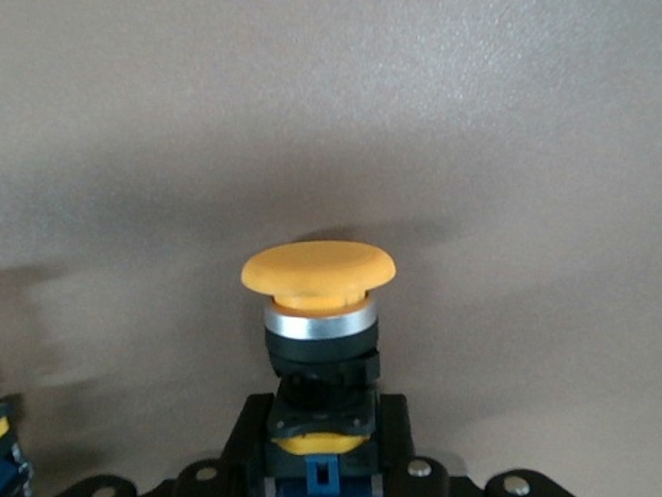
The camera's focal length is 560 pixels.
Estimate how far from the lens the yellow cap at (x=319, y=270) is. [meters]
0.14 m
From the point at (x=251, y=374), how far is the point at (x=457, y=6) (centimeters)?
12 cm
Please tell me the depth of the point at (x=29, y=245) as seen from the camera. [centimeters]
17 cm
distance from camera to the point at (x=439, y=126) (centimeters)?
16 cm
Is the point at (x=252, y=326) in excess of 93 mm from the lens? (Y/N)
Y
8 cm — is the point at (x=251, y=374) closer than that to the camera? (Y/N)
N
